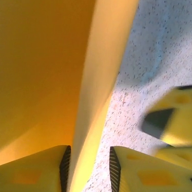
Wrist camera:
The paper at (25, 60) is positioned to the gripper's left.
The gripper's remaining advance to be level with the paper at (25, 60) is 0.5 inches.
